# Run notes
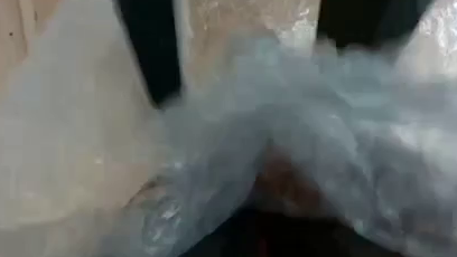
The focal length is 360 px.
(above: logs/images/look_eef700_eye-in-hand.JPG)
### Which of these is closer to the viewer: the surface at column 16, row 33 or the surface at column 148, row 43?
the surface at column 148, row 43

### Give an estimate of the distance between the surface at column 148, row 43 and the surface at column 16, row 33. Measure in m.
0.129 meters

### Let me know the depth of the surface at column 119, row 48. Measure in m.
0.159 meters

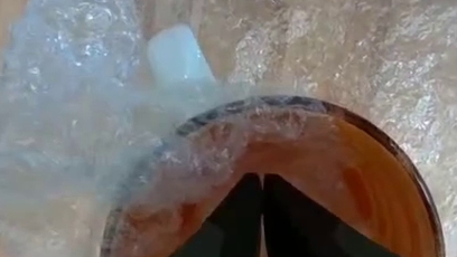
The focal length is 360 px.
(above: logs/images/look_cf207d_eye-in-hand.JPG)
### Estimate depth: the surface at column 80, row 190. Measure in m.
0.173 meters

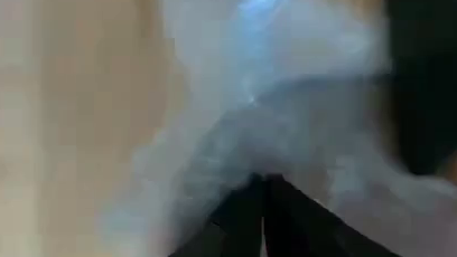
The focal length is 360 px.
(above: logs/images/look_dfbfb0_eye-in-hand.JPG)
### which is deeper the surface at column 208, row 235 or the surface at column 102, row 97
the surface at column 102, row 97

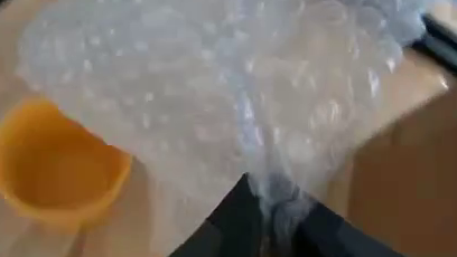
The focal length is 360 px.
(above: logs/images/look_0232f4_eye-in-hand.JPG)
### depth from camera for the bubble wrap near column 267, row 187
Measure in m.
0.094 meters

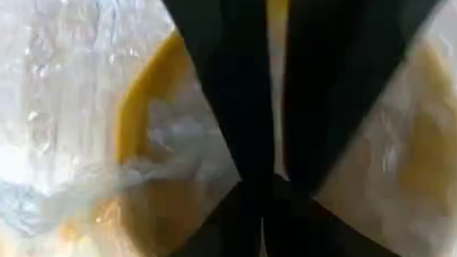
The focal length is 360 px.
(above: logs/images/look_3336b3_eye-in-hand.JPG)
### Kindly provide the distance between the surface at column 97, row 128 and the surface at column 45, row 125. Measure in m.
0.025 meters

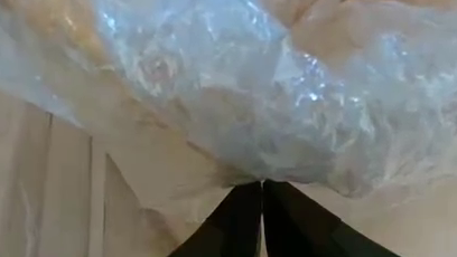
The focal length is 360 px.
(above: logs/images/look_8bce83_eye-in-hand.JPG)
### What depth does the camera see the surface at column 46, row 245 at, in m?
0.139 meters

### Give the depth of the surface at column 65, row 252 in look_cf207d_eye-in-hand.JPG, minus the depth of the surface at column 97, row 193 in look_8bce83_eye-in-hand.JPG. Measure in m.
0.031 meters

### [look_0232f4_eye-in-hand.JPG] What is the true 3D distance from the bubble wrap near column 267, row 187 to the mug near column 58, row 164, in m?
0.272 meters

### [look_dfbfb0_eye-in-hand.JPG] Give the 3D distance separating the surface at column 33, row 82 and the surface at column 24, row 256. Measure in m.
0.079 meters

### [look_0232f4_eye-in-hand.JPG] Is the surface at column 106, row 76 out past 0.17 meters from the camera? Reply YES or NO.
YES

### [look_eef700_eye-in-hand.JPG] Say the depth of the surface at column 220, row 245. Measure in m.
0.063 meters

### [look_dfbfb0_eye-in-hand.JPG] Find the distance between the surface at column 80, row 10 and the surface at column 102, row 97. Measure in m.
0.041 meters

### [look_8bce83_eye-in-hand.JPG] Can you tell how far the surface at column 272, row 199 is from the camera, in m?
0.088 meters

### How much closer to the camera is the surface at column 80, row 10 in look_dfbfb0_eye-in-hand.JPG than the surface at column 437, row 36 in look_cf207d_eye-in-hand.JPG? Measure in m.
0.027 meters

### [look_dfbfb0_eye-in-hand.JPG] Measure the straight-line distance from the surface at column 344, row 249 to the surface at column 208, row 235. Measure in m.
0.024 meters

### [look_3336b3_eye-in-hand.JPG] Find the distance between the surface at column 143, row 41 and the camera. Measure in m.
0.184 meters

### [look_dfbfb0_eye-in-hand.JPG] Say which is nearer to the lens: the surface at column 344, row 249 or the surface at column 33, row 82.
the surface at column 344, row 249

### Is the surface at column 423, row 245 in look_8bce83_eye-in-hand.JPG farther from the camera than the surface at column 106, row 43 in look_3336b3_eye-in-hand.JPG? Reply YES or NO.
NO

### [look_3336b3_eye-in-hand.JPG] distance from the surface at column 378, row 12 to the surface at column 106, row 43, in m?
0.149 meters

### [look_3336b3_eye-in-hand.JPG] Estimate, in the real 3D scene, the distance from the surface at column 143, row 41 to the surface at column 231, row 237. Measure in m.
0.140 meters

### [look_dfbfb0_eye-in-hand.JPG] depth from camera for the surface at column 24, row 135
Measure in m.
0.164 meters

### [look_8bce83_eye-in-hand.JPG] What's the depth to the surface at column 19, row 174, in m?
0.146 meters

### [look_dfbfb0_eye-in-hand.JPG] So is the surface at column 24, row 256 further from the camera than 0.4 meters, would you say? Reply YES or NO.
NO

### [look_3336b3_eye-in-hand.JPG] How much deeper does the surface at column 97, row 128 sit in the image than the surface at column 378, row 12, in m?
0.112 meters

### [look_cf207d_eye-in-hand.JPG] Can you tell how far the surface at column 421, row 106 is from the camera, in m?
0.193 meters

